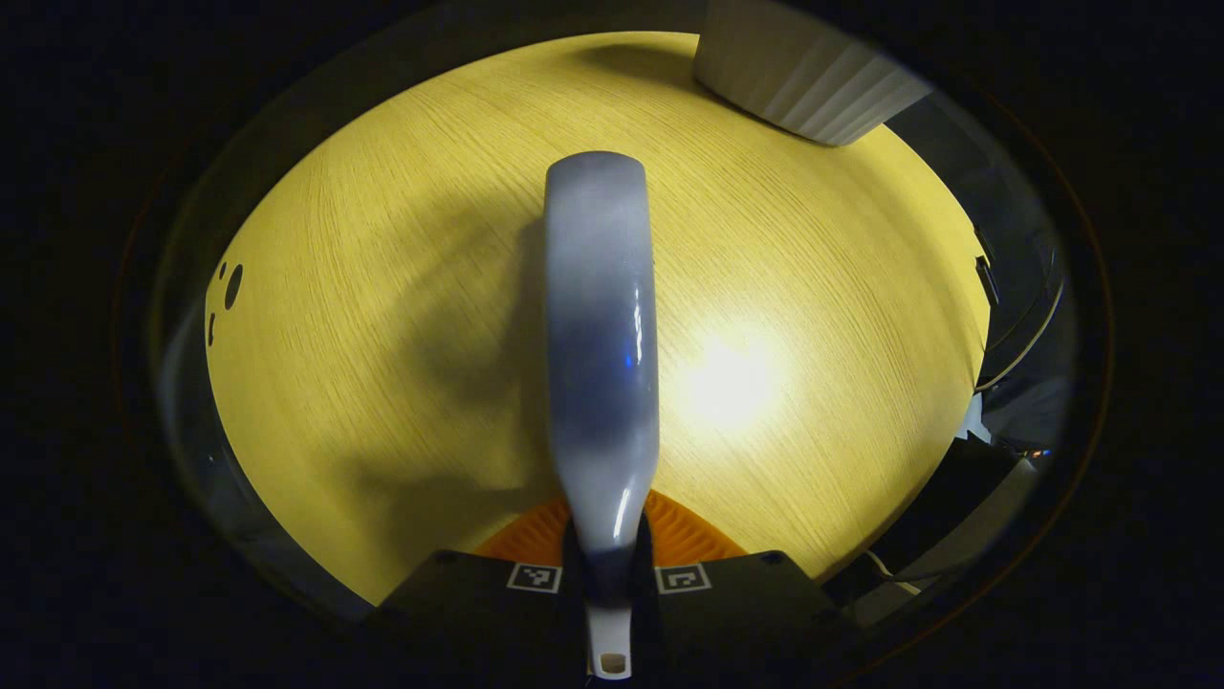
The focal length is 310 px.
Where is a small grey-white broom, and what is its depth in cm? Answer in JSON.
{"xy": [600, 325], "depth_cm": 8.8}
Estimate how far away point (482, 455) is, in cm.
14.3
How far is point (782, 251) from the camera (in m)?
0.151
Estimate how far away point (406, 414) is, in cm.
14.1
